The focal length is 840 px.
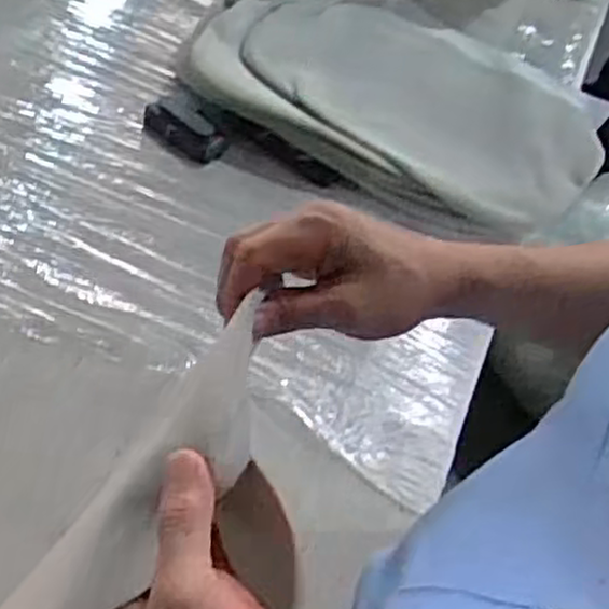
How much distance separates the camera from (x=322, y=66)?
3.382ft

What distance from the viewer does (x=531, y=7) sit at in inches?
47.39

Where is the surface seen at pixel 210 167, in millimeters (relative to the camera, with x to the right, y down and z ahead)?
(-108, -157, 964)

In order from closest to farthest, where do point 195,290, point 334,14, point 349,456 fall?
point 349,456 < point 195,290 < point 334,14

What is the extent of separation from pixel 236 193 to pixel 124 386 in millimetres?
267

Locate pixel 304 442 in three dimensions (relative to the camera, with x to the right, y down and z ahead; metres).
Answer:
(0.000, 0.125, 0.760)

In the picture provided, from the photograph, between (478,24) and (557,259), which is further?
(478,24)

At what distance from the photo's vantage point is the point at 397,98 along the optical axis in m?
1.004

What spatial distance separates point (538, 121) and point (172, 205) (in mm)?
441

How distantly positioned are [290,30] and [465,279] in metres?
0.681

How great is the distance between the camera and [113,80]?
1047 millimetres

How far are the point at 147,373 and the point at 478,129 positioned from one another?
487 millimetres

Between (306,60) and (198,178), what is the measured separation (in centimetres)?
21.7

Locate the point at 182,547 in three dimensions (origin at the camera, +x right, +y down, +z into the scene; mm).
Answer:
(-52, 104, 357)

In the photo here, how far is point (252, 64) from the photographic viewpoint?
103.1 centimetres

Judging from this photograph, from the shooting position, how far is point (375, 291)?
47.4 centimetres

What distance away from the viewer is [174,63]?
1.055 m

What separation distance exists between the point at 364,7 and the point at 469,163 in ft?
0.951

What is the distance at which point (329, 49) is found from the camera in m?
1.056

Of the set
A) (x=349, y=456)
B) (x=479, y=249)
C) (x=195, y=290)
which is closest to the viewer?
(x=479, y=249)

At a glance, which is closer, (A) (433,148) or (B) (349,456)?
(B) (349,456)

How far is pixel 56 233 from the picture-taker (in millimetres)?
882
